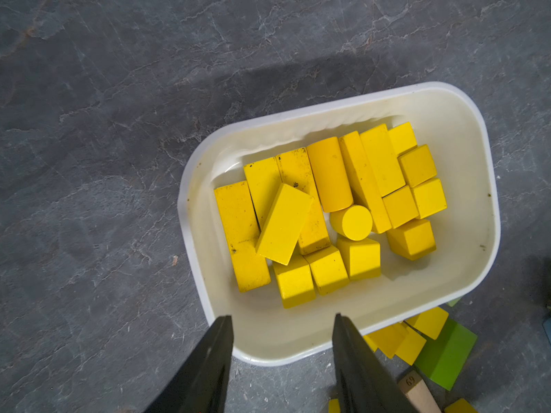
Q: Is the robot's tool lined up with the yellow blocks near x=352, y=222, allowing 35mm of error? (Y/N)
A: N
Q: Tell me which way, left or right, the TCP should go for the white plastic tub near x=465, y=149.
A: right
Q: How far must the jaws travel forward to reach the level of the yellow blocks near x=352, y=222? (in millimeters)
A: ~113mm
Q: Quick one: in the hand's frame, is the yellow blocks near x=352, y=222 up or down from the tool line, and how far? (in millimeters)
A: down by 21mm
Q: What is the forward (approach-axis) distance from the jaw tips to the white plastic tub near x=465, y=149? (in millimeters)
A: ~134mm
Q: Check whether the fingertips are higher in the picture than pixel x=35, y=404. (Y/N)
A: Y
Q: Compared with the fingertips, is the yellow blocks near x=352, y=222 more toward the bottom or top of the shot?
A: top
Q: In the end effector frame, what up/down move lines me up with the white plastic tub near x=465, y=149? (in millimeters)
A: up by 35mm
